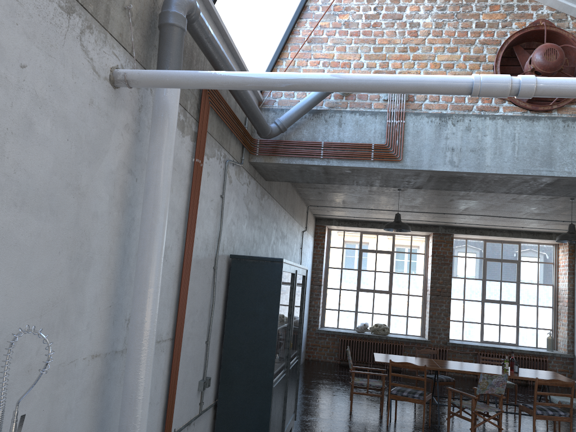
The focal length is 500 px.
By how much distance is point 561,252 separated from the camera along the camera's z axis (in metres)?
13.5

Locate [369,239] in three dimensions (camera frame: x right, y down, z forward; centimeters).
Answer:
(239, 70, 1459)

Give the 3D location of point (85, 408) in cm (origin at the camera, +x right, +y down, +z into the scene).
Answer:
(-108, 103, 267)

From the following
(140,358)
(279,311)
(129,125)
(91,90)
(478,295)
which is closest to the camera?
(91,90)

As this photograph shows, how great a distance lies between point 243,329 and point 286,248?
408 cm

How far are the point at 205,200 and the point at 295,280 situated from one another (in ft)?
7.10

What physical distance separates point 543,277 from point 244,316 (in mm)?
11472

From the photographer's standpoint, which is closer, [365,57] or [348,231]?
[365,57]

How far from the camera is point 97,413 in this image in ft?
9.16

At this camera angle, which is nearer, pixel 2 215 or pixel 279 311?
pixel 2 215

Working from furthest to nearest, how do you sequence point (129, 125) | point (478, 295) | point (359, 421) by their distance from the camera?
point (478, 295) → point (359, 421) → point (129, 125)

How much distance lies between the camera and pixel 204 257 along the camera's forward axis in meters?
4.49

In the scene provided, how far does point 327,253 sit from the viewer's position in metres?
14.6

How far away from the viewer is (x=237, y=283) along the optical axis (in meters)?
5.17

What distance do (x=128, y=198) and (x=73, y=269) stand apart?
65cm

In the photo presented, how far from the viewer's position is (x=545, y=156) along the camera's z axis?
17.7 ft

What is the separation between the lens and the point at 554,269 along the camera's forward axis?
44.9 feet

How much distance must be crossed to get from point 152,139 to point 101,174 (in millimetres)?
374

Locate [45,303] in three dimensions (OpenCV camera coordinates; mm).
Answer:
(-1105, 399, 2277)

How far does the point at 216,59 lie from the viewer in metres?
3.80

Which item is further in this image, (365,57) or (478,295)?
(478,295)

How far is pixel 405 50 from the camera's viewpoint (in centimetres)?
591

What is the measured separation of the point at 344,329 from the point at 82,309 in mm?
12321
